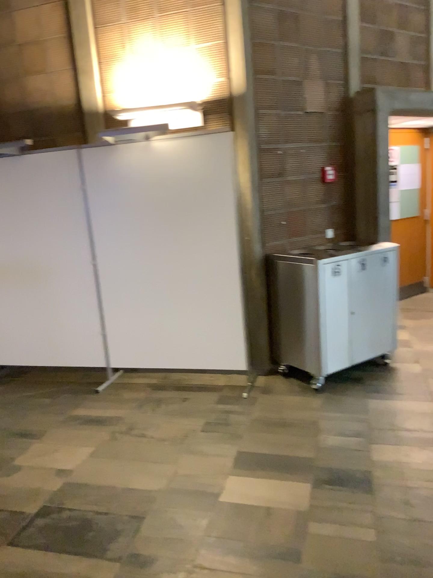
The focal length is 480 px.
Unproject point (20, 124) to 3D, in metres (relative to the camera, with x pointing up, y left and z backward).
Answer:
(1.39, 1.68, -4.08)

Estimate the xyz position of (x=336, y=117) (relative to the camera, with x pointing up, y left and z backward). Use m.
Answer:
(1.47, -1.03, -4.14)

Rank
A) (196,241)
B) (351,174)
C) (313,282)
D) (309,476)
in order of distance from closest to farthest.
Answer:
(309,476) → (313,282) → (196,241) → (351,174)

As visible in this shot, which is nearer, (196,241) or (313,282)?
(313,282)

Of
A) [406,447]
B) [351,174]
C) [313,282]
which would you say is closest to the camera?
[406,447]

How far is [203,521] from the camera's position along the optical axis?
89.1 inches

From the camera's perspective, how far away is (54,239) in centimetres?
396

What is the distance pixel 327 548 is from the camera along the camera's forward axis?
205 centimetres

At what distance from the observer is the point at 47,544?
2.20m

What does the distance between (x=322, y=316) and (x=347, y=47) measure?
2387 mm

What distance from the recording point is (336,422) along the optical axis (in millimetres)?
3105

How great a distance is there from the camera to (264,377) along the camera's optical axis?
393 cm

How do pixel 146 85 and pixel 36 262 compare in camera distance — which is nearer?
pixel 146 85

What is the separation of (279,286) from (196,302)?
0.69 m

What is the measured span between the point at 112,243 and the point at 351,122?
232cm

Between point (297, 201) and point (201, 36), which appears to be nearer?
point (201, 36)

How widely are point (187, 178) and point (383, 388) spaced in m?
2.14

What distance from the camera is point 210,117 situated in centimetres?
362

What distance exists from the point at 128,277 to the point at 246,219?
105 cm

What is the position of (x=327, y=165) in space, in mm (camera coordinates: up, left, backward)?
(1059, -949, -4141)

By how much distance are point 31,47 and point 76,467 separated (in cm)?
328

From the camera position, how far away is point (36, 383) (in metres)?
4.13

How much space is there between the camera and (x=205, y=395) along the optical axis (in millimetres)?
3666
